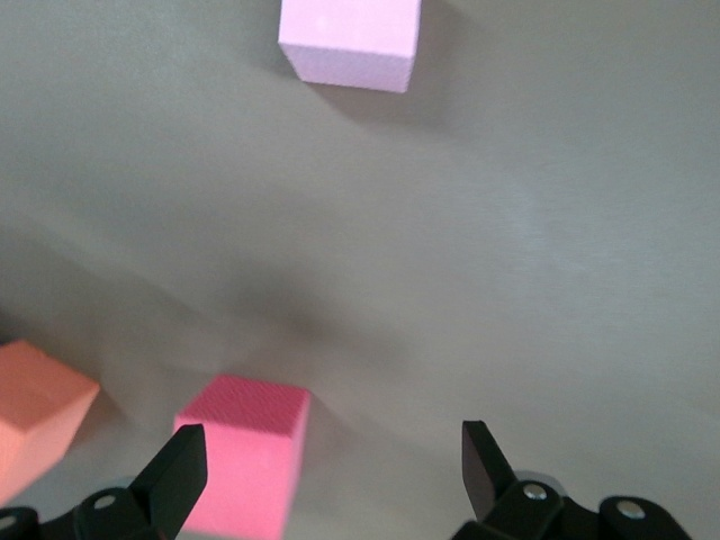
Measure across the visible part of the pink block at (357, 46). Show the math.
True size ≈ 6.2 cm
Edges: (280, 46), (416, 46)
Apparent size = 416 − 280 = 136 px
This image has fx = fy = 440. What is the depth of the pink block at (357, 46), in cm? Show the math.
Distance from the camera = focal length × true size / apparent size = 440 × 6.2 / 136 = 20.1 cm
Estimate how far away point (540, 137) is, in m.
0.25
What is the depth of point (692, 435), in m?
0.27
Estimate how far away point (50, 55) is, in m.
0.25
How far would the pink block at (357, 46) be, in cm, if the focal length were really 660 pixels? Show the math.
Distance from the camera = focal length × true size / apparent size = 660 × 6.2 / 136 = 30.1 cm
